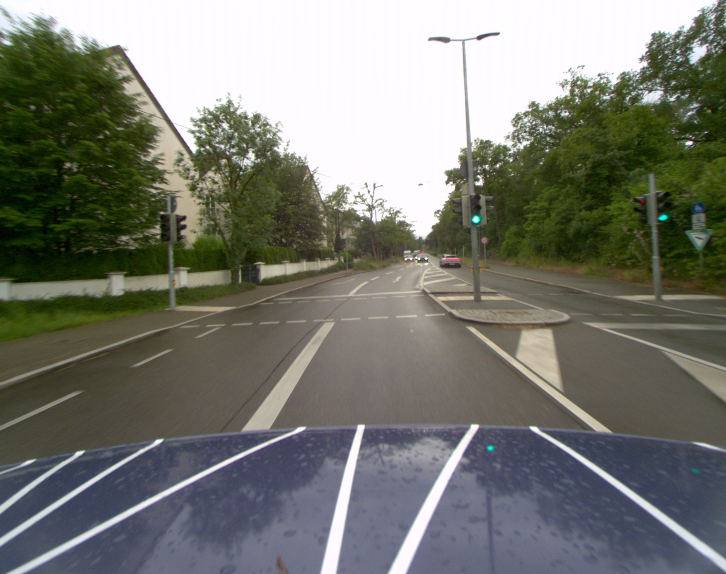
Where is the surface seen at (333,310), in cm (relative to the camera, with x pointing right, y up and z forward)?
(-95, -72, 1080)

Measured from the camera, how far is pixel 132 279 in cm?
1242

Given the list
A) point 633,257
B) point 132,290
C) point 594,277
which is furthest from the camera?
point 594,277

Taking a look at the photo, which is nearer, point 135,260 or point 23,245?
point 23,245

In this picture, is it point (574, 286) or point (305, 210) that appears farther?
point (305, 210)

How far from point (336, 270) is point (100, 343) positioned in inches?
1077

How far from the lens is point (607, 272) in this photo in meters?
19.0

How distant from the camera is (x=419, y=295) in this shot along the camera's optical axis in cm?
1348

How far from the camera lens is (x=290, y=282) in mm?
22520

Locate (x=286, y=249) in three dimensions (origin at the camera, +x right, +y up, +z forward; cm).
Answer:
(-585, 288, 2552)

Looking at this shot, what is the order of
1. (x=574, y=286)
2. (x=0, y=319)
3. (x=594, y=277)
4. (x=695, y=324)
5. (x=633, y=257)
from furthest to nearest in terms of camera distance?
(x=594, y=277), (x=633, y=257), (x=574, y=286), (x=0, y=319), (x=695, y=324)

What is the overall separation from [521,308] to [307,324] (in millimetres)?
6154

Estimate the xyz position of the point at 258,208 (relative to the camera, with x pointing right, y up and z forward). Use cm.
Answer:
(-527, 401, 1664)

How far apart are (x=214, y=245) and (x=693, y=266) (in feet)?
78.6

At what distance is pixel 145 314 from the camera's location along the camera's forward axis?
11.1 metres

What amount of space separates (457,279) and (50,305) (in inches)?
708

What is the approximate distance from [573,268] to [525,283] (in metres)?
7.38

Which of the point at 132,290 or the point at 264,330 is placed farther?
the point at 132,290

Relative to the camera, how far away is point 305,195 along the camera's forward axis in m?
27.5

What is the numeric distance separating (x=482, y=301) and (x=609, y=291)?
225 inches

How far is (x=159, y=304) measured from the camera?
12.3 meters

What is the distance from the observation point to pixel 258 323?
9411mm

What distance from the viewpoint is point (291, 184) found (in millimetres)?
27717
